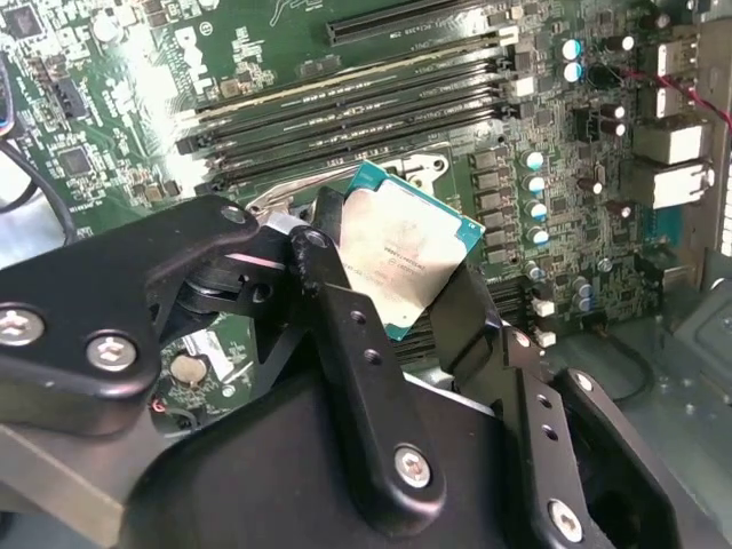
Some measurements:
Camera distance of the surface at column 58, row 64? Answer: The camera is 198 mm from the surface at column 58, row 64.
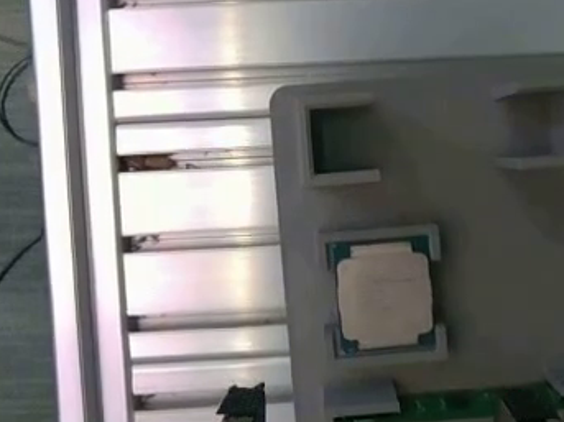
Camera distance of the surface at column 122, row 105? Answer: The camera is 322 mm from the surface at column 122, row 105.
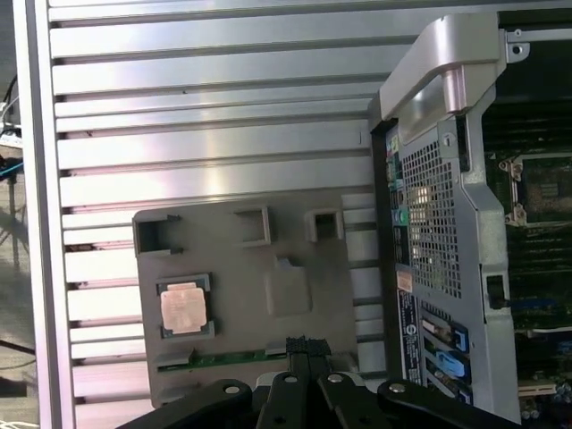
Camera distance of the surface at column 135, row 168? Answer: The camera is 372 mm from the surface at column 135, row 168.
